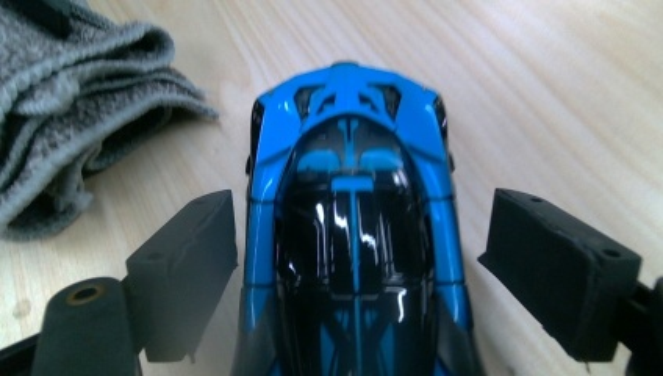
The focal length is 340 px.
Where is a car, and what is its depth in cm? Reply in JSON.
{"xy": [355, 307], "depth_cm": 8.4}
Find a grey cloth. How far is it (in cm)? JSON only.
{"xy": [93, 90], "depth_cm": 11.2}
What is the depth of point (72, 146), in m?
0.105
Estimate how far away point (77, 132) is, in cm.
10.6
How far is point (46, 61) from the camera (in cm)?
10.2
